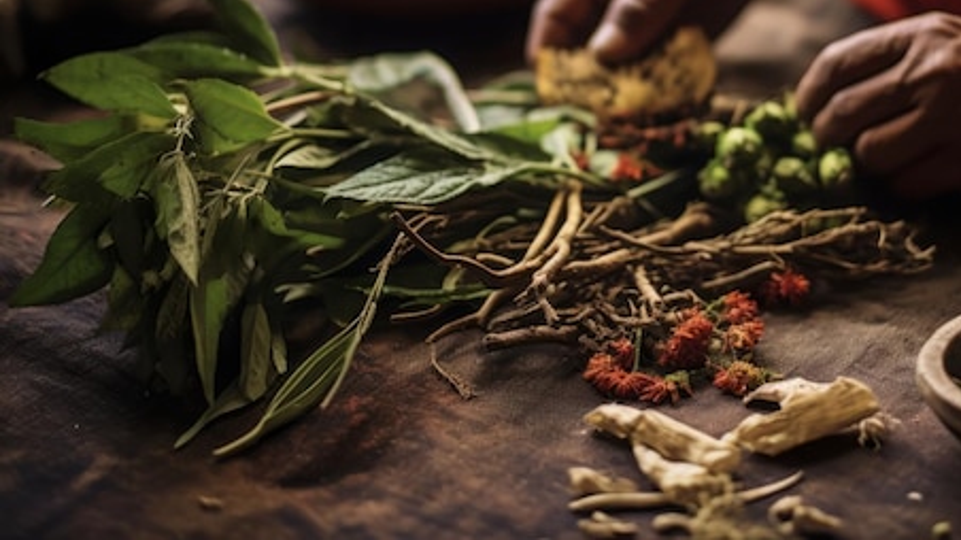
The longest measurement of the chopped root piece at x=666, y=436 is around 67 mm.
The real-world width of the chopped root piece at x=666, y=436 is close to 16 mm.
